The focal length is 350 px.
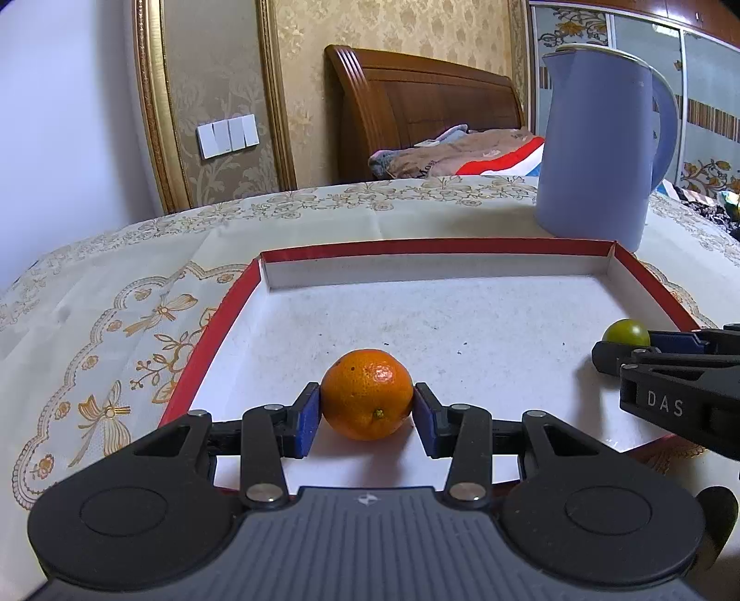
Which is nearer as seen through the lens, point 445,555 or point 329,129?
point 445,555

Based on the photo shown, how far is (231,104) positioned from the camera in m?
0.733

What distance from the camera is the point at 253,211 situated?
462mm

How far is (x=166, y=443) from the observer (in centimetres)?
7.7

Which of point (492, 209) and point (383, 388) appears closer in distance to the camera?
point (383, 388)

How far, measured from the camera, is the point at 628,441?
13.5cm

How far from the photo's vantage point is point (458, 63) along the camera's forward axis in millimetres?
1499

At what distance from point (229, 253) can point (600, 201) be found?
405mm

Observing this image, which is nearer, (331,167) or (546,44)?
(331,167)

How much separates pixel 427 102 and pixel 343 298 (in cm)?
133.2

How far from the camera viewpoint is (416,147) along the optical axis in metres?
1.185

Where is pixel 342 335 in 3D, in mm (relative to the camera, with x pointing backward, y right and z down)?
(-228, -16, 18)

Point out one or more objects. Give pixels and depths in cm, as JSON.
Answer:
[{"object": "tall blue kettle", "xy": [601, 147], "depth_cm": 26.9}, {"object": "orange mandarin", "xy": [366, 394], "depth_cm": 12.9}, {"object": "patterned tablecloth", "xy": [115, 315], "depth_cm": 27.2}, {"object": "green fruit", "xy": [625, 332], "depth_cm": 16.1}]

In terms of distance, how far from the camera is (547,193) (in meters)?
0.345

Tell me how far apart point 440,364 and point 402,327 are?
4.1 cm

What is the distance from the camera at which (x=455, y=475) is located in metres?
0.066

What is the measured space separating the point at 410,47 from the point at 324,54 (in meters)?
0.537

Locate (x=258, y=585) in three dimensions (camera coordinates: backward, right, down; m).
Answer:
(-0.037, -0.016, 0.041)
